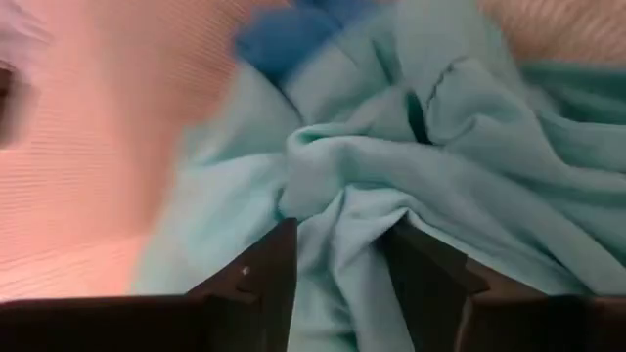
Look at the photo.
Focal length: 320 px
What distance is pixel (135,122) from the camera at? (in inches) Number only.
8.0
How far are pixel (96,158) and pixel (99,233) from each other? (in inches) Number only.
2.2
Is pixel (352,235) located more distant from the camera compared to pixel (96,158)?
No
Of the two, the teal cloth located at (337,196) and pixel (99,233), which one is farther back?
pixel (99,233)
